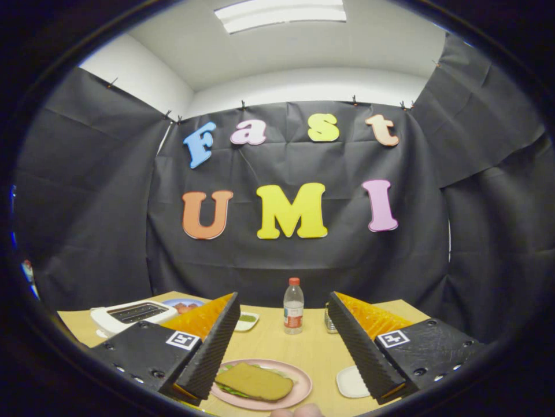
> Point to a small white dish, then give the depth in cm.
<248, 320>, 56.4 centimetres
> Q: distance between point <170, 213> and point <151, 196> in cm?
19.0 centimetres
